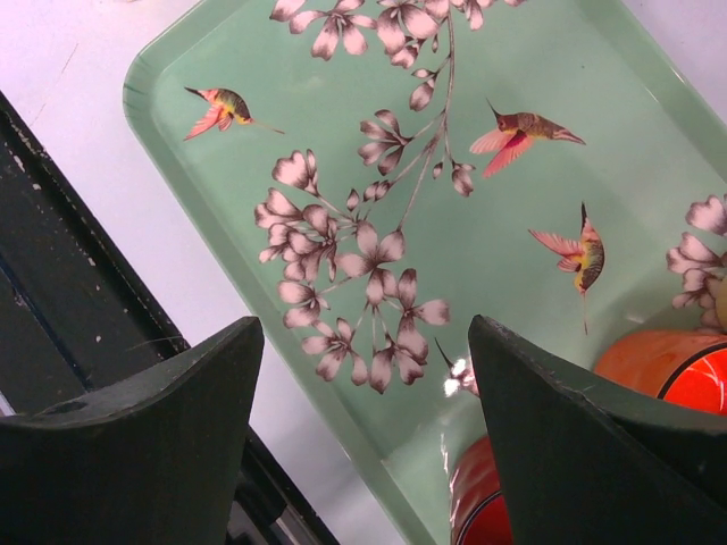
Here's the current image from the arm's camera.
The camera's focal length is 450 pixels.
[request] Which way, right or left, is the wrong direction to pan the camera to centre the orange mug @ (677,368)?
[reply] Left
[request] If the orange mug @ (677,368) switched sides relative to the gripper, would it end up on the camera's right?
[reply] No
